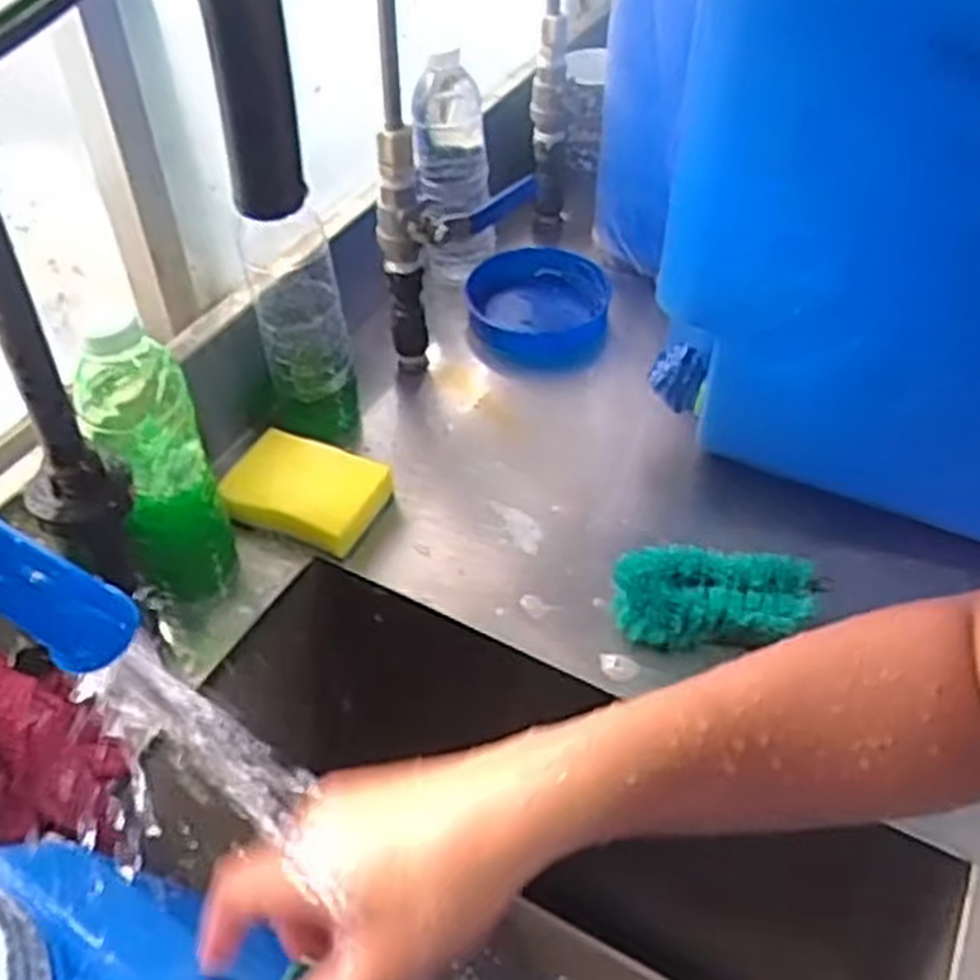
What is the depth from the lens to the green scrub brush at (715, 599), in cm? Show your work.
Edges: (611, 599), (817, 599)
Physical size parallel to the image plane ≈ 12.5 cm
Size in the image = 817 − 611 = 206 px
Focal length ≈ 990 px
Depth = focal length × physical size / size in the image = 990 × 12.5 / 206 = 60.1 cm
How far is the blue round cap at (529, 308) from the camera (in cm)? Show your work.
Edges: (466, 299), (611, 299)
Physical size parallel to the image plane ≈ 12.5 cm
Size in the image = 611 − 466 = 145 px
Depth = focal length × physical size / size in the image = 990 × 12.5 / 145 = 85.3 cm
